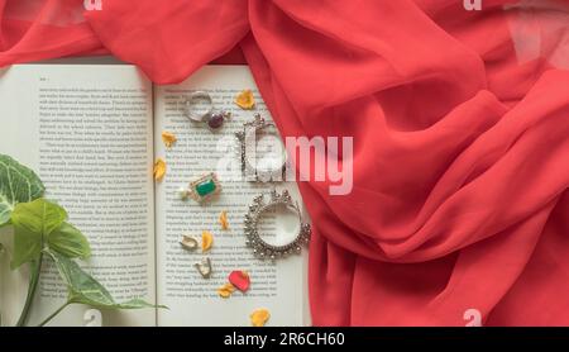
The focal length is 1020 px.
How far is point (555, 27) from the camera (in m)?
0.852
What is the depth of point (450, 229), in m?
0.828
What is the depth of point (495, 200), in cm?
81.2
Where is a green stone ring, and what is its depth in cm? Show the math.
Pixel: (204, 188)
Endpoints: (190, 196), (218, 180)
Size in pixels = sqrt((218 - 190)**2 + (196 - 180)**2) = 32 px
Physical size ~ 2.7 cm
Distance from the camera = focal length * physical size / size in pixels = 1020 * 2.7 / 32 = 86.1 cm
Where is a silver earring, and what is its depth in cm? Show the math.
Pixel: (250, 152)
Endpoints: (250, 122), (268, 180)
Size in pixels = sqrt((268 - 250)**2 + (180 - 122)**2) = 61 px
Physical size ~ 5.2 cm
Distance from the camera = focal length * physical size / size in pixels = 1020 * 5.2 / 61 = 87.0 cm
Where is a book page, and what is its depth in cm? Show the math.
Pixel: (205, 215)
Endpoints: (192, 76), (235, 324)
Size in pixels = sqrt((235 - 192)**2 + (324 - 76)**2) = 252 px
Physical size ~ 21.5 cm
Distance from the camera = focal length * physical size / size in pixels = 1020 * 21.5 / 252 = 87.0 cm
